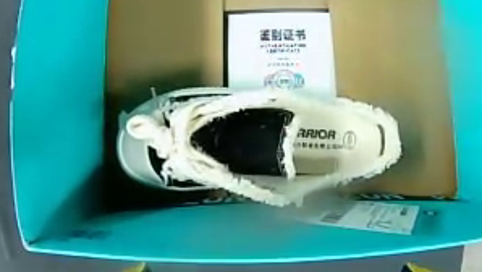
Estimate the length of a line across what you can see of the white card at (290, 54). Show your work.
Actual span ≈ 11.2 cm
Edge pixels: (227, 54), (334, 54)
Span in the image = 334 − 227 = 107 px
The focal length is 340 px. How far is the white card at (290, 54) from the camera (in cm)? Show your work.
Distance = focal length × actual span ÷ span in the image = 340 × 11.2 ÷ 107 = 35.6 cm
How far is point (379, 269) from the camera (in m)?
0.351
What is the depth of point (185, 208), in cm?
32.2
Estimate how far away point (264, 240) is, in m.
0.223
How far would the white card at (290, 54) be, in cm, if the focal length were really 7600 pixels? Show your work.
Distance = focal length × actual span ÷ span in the image = 7600 × 11.2 ÷ 107 = 795.5 cm
